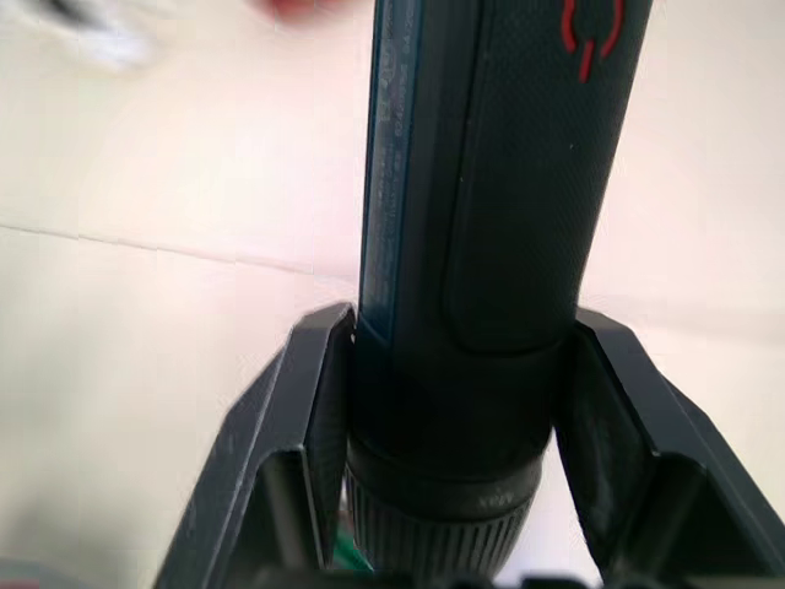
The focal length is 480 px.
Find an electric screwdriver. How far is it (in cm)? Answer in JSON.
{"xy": [499, 97], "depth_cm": 5.8}
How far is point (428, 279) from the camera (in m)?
0.067
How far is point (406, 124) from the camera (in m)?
0.063
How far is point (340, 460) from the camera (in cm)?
8.3
